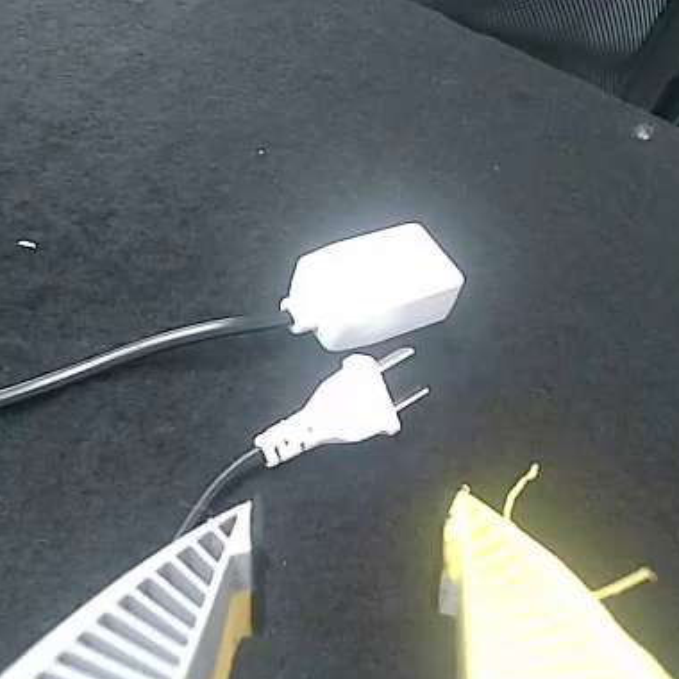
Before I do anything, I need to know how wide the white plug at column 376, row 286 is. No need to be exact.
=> 32 millimetres.
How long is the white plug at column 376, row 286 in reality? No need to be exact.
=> 53 millimetres.
